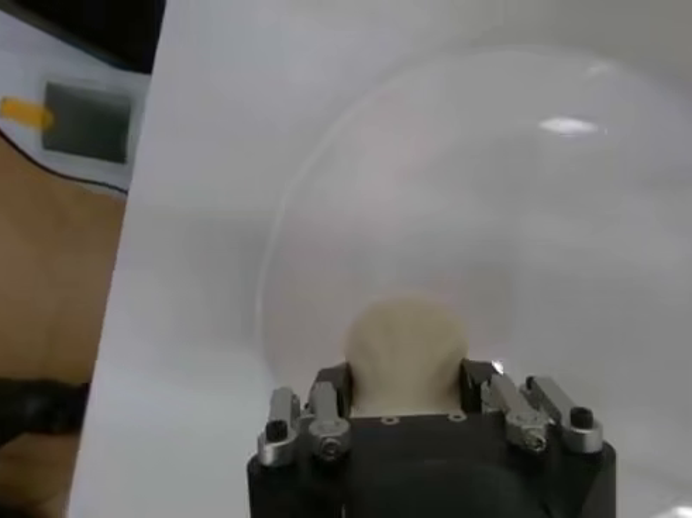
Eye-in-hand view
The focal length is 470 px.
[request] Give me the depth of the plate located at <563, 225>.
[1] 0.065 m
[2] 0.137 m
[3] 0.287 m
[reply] 3
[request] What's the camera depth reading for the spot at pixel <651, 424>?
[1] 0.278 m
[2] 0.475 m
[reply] 1
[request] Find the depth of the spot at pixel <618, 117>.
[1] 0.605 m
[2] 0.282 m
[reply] 2
